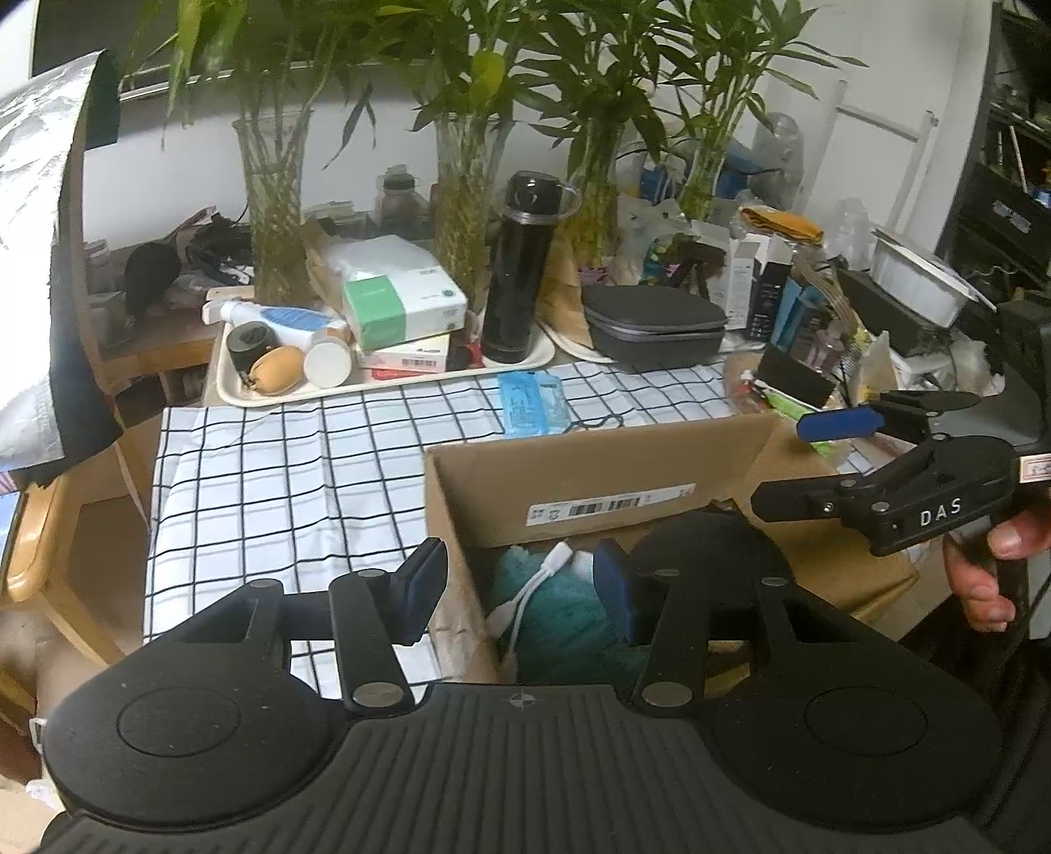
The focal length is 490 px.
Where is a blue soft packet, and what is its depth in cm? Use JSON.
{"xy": [534, 404], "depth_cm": 55.5}
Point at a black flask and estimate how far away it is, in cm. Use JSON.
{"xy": [534, 211], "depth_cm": 50.5}
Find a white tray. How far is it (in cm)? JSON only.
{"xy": [231, 389], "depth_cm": 49.4}
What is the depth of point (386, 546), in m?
0.394
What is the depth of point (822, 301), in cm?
66.0
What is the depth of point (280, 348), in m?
0.511
